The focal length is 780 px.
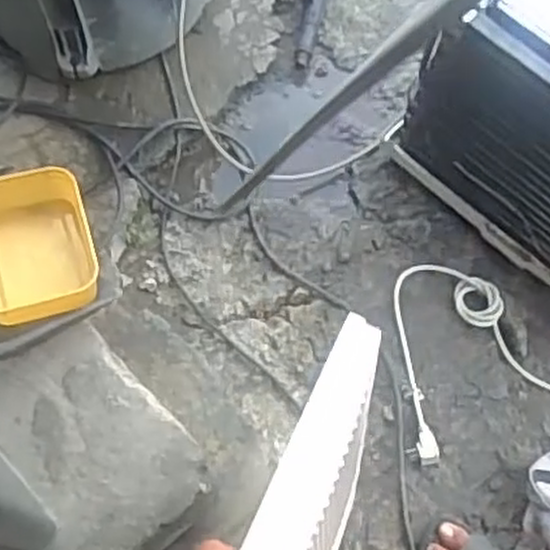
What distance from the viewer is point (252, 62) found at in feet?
4.69

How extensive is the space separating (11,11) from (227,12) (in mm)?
394

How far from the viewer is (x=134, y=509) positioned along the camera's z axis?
3.131ft

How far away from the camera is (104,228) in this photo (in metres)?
1.27

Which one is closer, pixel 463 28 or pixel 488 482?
pixel 463 28

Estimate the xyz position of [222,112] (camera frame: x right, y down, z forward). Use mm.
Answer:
(-95, -288, 1393)

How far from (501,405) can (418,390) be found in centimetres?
13.1

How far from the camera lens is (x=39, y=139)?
4.415 ft

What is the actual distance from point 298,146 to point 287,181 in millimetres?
80

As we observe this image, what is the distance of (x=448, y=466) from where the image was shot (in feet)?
3.88

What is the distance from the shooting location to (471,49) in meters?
1.09

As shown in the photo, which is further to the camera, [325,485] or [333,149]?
[333,149]

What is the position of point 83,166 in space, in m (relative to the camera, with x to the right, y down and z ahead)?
(-0.328, -0.184, 1.322)

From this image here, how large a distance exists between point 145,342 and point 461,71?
61.1 cm

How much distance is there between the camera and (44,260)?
1031mm

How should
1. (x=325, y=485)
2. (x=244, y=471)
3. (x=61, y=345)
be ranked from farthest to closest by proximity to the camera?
1. (x=244, y=471)
2. (x=61, y=345)
3. (x=325, y=485)

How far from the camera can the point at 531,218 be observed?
1.24 m

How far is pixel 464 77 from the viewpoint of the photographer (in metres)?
1.14

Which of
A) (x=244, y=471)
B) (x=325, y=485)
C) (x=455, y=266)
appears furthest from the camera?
(x=455, y=266)

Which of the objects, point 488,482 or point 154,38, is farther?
point 154,38

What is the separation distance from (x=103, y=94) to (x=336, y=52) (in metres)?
0.44

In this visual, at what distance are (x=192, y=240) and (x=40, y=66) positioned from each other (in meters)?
0.42

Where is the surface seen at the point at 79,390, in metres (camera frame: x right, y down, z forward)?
(-0.258, 0.153, 1.008)
